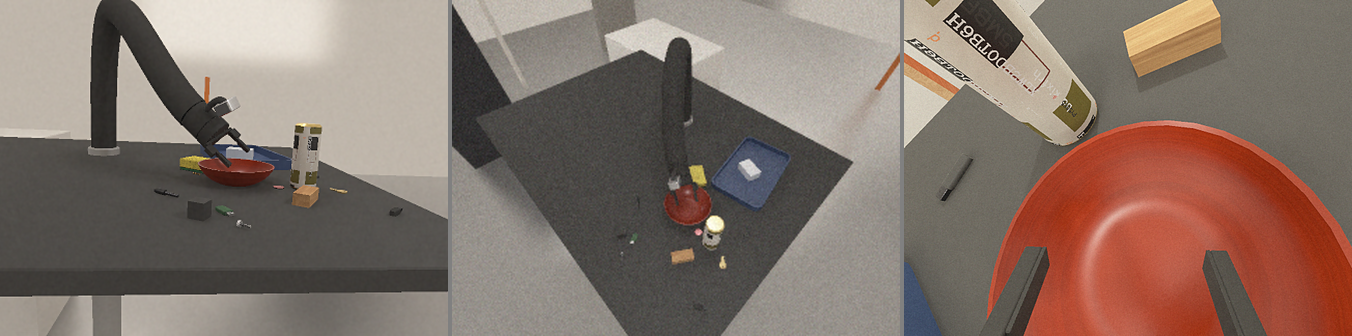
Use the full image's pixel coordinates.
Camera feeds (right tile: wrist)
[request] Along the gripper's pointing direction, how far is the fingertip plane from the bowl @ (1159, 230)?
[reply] 1.7 inches from the fingertips.
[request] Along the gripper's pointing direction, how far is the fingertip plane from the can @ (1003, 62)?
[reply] 2.6 inches from the fingertips.
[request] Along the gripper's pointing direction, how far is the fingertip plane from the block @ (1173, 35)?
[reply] 5.0 inches from the fingertips.
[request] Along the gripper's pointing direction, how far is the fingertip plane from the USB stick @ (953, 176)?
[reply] 5.1 inches from the fingertips.
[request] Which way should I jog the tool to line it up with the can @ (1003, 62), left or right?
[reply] Going by the photo, left.
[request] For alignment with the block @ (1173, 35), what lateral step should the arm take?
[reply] My estimate is 1.2 inches right.
